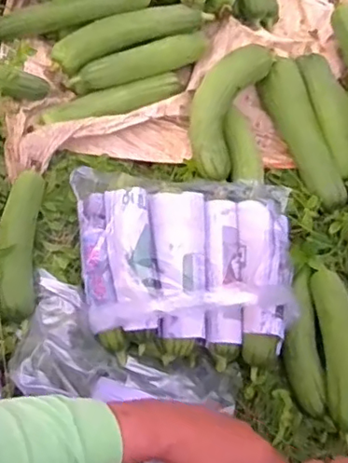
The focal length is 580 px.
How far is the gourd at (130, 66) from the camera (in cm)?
95.3
